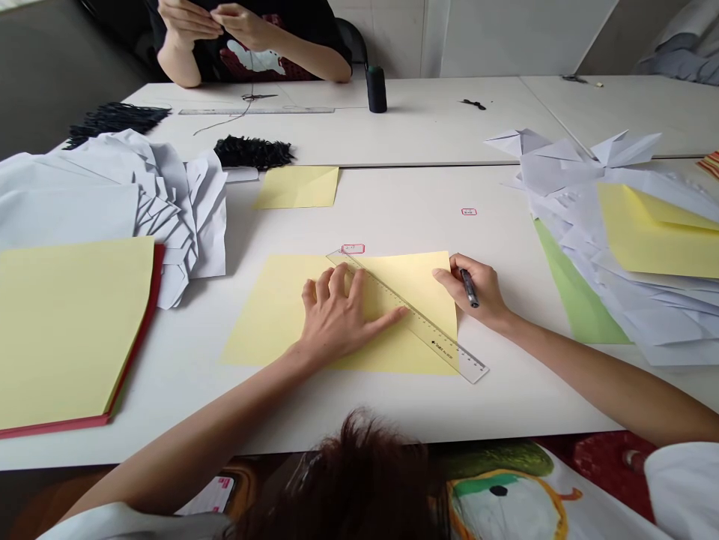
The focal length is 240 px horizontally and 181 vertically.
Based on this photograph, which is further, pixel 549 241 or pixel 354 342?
pixel 549 241

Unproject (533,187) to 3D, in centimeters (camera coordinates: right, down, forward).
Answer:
(34.6, -22.1, 41.7)

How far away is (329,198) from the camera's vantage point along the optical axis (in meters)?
0.473

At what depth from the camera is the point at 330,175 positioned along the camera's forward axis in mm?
505

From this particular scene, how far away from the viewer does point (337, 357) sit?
28.3 centimetres

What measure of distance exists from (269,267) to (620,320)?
515 mm

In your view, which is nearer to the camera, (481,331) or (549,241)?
(481,331)

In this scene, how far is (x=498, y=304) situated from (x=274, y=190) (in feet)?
1.586

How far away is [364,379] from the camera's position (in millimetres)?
287

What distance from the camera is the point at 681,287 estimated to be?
249 millimetres

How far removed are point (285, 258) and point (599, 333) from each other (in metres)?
0.483

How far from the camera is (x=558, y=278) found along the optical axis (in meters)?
0.316

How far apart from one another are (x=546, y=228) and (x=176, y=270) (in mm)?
601

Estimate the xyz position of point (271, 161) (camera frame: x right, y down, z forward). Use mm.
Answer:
(-175, -298, 531)

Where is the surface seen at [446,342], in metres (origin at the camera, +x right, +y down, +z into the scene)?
(0.114, 0.126, 0.293)

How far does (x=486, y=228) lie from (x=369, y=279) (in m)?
0.239

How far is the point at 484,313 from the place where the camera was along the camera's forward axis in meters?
0.259

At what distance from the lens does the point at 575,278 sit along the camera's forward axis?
0.309 metres

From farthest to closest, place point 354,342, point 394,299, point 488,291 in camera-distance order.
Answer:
1. point 394,299
2. point 354,342
3. point 488,291

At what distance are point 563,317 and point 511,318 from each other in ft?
0.365

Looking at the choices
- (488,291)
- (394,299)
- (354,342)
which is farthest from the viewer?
(394,299)

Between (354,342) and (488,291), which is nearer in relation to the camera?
(488,291)

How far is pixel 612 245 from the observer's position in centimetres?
30.1
